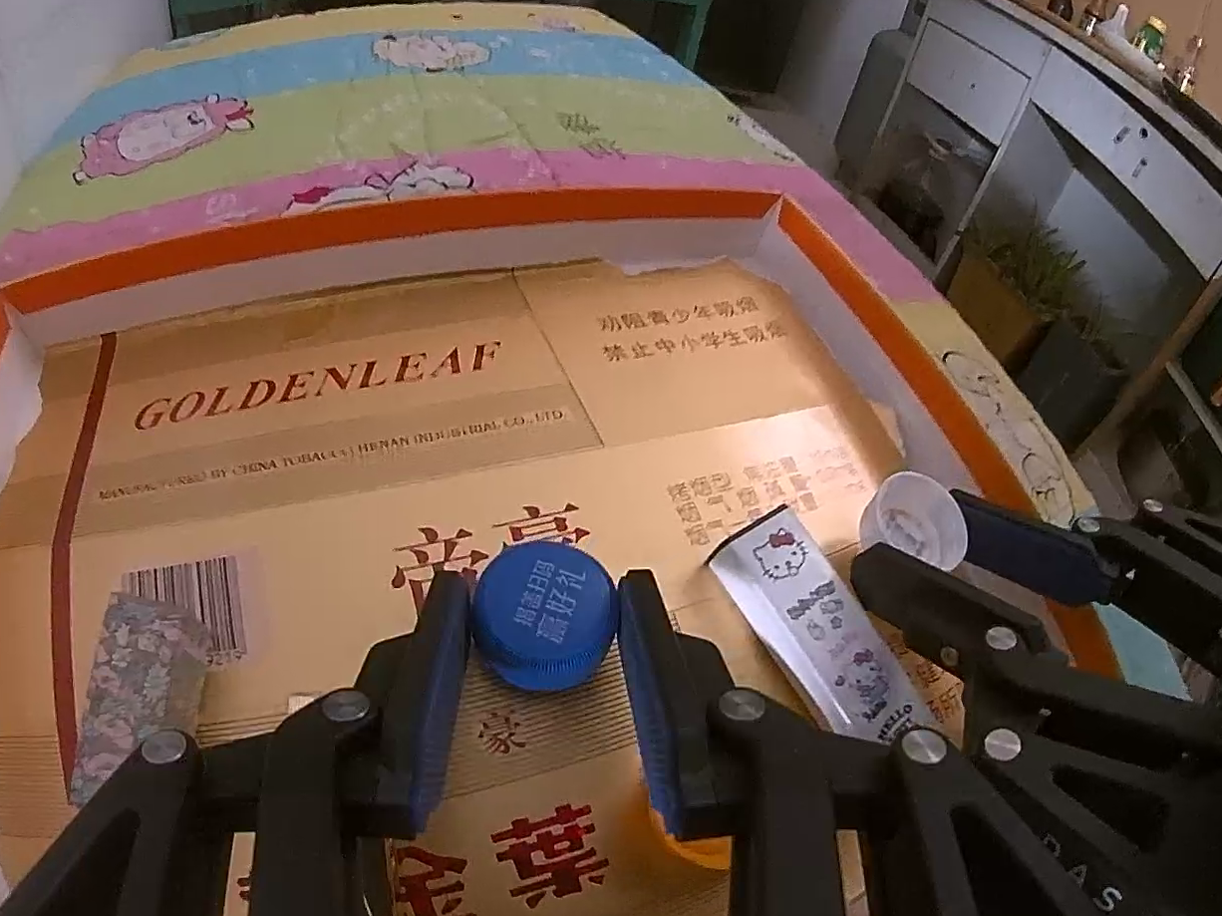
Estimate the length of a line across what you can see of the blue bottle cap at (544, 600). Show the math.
Actual size ~ 3.1 cm
Edge pixels: (544, 540), (544, 691)
Size in the image = 691 - 540 = 151 px
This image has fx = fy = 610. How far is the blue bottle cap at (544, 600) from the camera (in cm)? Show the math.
Depth = focal length * actual size / size in the image = 610 * 3.1 / 151 = 12.5 cm
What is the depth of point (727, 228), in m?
0.226
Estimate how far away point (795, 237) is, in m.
0.220
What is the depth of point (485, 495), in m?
0.150
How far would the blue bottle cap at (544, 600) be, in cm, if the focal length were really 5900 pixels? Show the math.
Depth = focal length * actual size / size in the image = 5900 * 3.1 / 151 = 121.1 cm
